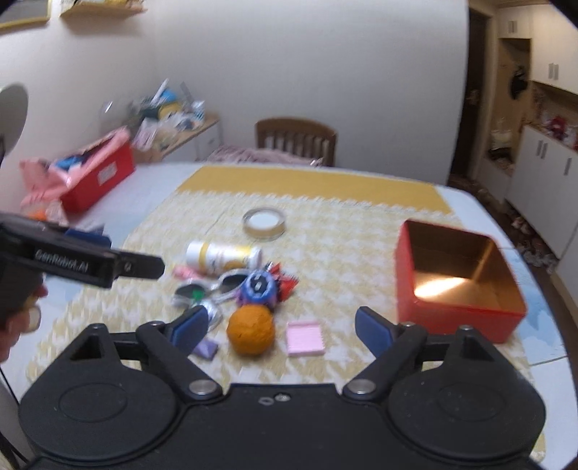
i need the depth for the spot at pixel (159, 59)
1078 mm

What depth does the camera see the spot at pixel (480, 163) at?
2400 mm

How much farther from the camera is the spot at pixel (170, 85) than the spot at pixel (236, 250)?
795 mm

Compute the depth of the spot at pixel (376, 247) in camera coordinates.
444 mm

